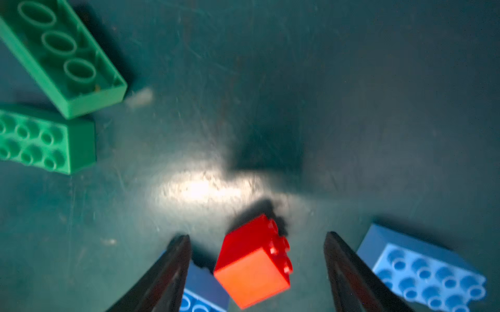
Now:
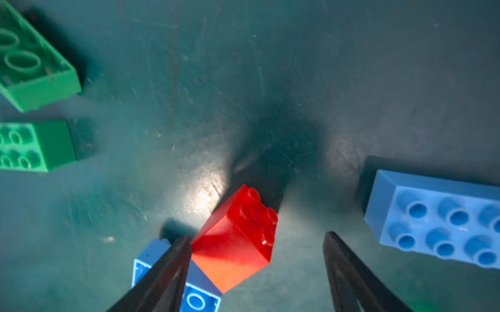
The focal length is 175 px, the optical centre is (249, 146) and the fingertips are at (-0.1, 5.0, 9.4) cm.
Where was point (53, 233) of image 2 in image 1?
[45, 226]
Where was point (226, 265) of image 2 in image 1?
[249, 285]
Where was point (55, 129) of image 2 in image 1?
[84, 131]
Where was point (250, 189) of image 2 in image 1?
[269, 223]
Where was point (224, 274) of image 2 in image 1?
[245, 292]
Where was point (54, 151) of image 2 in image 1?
[79, 153]
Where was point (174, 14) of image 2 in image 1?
[238, 64]
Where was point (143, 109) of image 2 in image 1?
[183, 132]
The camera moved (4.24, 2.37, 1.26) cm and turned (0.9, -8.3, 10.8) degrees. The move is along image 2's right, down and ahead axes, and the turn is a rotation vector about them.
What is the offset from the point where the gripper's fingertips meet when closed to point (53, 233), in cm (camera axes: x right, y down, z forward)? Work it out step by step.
Match in image 1: (45, 226)
Lens distortion: small
Corrected for the turn = (45, 226) rotated by (-0.9, 8.3, -10.8) degrees = (111, 249)
Parallax in x = 111 − 53 = 58 px
Pixels from centre = 111 − 249 = -138 px
Depth = (focal length × move right − pixels from centre × move ahead) ÷ parallax = (175 × 4.24 − (-138) × 1.26) ÷ 58 = (742 − (-173.88)) ÷ 58 = 915.88 ÷ 58 = 15.8 cm
Right of the camera ≈ -17.8 cm
Down from the camera ≈ 7.4 cm
From the fingertips = (right, down, depth) − fingertips = (-17.8, 7.4, 15.8) − (-0.1, 5.0, 9.4) = (-17.7, 2.4, 6.4) cm
Between the fingers? no
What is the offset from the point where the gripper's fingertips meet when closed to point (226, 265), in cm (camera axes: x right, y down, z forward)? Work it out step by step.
Match in image 1: (249, 285)
Lens distortion: small
Corrected for the turn = (249, 285) rotated by (-0.9, 8.3, -10.8) degrees = (302, 288)
Parallax in x = 302 − 226 = 76 px
Pixels from centre = 302 − 249 = 53 px
Depth = (focal length × move right − pixels from centre × move ahead) ÷ parallax = (175 × 4.24 − 53 × 1.26) ÷ 76 = (742 − 66.78) ÷ 76 = 675.22 ÷ 76 = 8.9 cm
Right of the camera ≈ -1.2 cm
Down from the camera ≈ 5.7 cm
From the fingertips = (right, down, depth) − fingertips = (-1.2, 5.7, 8.9) − (-0.1, 5.0, 9.4) = (-1.1, 0.7, -0.5) cm
Between the fingers? yes
